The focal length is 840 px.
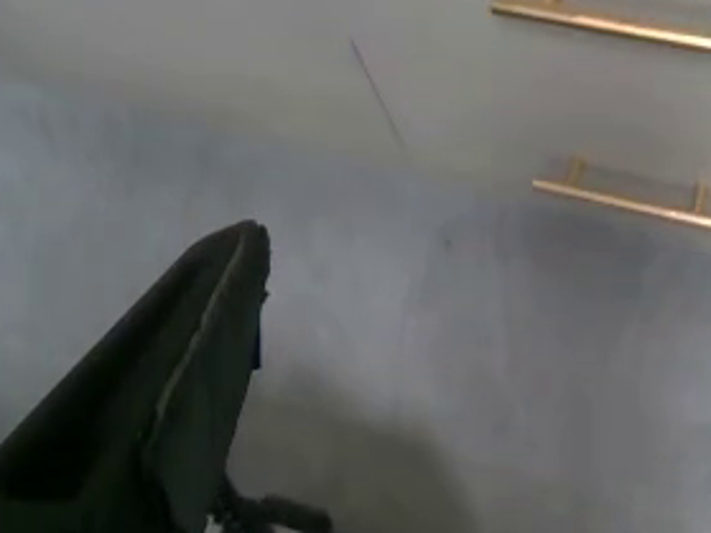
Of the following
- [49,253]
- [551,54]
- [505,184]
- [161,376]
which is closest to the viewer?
[161,376]

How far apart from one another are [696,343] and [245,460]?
1.492 feet

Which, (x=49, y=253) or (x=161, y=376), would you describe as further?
(x=49, y=253)

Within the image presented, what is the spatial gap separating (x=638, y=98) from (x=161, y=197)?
0.592m

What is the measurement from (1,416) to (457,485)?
1.594 ft

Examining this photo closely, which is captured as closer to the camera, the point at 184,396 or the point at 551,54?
the point at 184,396

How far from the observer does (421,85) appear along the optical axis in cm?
60.9

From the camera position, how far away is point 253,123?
0.802 meters

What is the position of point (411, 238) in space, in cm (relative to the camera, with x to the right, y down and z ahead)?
(6.0, -2.9, 86.3)

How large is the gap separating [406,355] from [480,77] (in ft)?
1.138

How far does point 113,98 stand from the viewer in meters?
0.872

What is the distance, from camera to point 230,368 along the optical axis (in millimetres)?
117

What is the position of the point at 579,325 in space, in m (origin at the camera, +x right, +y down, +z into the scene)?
(0.217, 0.057, 0.786)

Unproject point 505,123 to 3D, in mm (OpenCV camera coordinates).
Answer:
(113, -107, 617)

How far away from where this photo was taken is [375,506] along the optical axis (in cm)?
80.7

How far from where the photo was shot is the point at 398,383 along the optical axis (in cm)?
82.9

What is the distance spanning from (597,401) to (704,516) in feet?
0.464

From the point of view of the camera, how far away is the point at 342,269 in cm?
87.9

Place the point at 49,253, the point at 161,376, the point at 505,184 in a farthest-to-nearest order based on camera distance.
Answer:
the point at 49,253
the point at 505,184
the point at 161,376

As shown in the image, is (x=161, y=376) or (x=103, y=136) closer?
(x=161, y=376)

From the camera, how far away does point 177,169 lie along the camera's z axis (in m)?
0.967

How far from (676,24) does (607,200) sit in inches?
7.95

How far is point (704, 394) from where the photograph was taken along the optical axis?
0.732m
